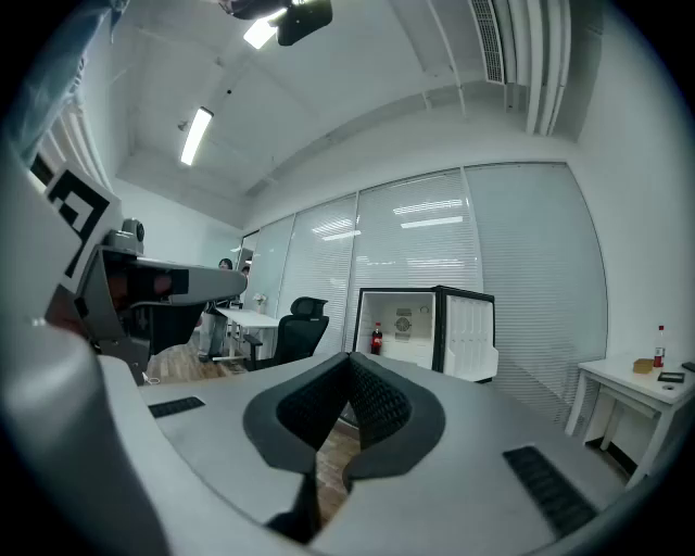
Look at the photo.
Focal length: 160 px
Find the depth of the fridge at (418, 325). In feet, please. I'd estimate 3.0 feet.
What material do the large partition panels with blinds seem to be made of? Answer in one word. Glass
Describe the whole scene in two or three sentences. A fisheye view from a robot's gripper shows a white-walled office with long ceiling lights and a partition with blinds. A small open fridge with a dark drink bottle in it stands ahead, and another bottle sits on a white table to the right. To the left, there is a black office chair by a white desk, with a person standing farther back.
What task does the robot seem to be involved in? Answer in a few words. Moving drink bottles, perhaps to or from the fridge
